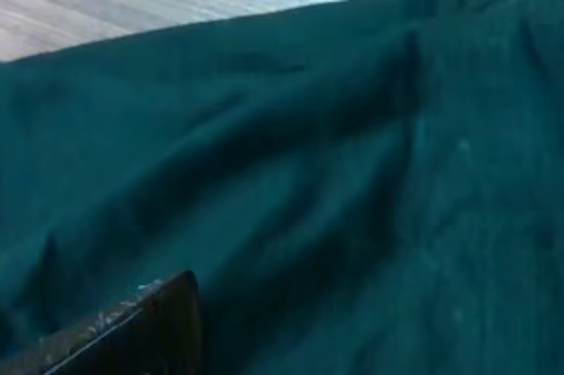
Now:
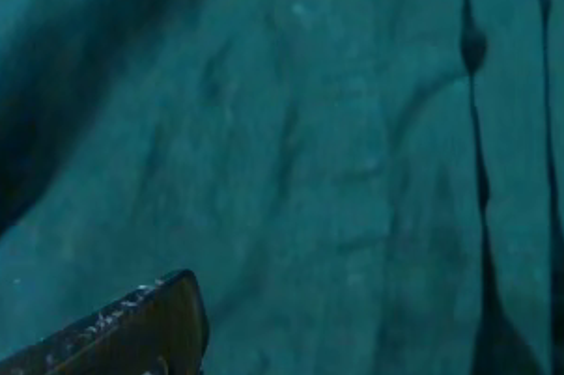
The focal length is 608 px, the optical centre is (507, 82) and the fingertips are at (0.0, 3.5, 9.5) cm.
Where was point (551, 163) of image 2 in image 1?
out of view
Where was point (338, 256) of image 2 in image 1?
out of view
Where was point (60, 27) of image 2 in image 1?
[230, 298]
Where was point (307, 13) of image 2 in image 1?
[466, 323]
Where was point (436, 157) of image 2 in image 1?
out of view
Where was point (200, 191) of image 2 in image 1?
out of view
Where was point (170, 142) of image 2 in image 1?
out of view
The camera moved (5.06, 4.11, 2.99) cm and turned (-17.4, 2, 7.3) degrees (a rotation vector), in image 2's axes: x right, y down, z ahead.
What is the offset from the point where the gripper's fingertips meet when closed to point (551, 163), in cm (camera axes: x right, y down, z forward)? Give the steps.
In image 1: out of view, so can't triangulate
Depth by eye ≈ 16.4 cm
Right of the camera = (x - centre x) * depth / focal length = (551 - 507) * 16.4 / 608 = 1.2 cm
Down from the camera = (y - centre y) * depth / focal length = (163 - 82) * 16.4 / 608 = 2.2 cm
From the fingertips = (right, down, depth) - fingertips = (1.2, 2.2, 16.4) - (0.0, 3.5, 9.5) = (1.2, -1.3, 6.9) cm
Between the fingers? no
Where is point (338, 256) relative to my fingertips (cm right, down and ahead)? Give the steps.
In image 1: out of view, so can't triangulate
Depth by eye ≈ 17.9 cm
Right of the camera = (x - centre x) * depth / focal length = (338 - 507) * 17.9 / 608 = -5.0 cm
Down from the camera = (y - centre y) * depth / focal length = (256 - 82) * 17.9 / 608 = 5.1 cm
From the fingertips = (right, down, depth) - fingertips = (-5.0, 5.1, 17.9) - (0.0, 3.5, 9.5) = (-5.0, 1.6, 8.4) cm
Between the fingers? no
